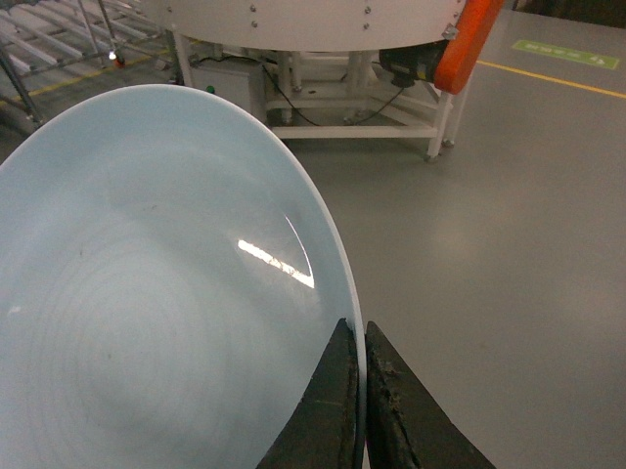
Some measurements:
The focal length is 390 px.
Operator: Work out how far pixel <405, 395> is from the camera's viewpoint.
Robot: 7.2 centimeters
Operator: How far away from the viewer does pixel <251, 23> sit?
Robot: 131.7 centimeters
Operator: Would you say pixel <129, 444> sits under 5.5 centimeters away from the camera?
Robot: no
Operator: Depth-wise, which is further back, pixel <346, 412> or pixel <260, 393>?
Robot: pixel <260, 393>
Operator: Estimate depth: pixel <87, 437>.
Robot: 12.5 centimeters
Operator: How far is pixel <198, 426> from me, looking through this camera?
Robot: 11.6 centimeters
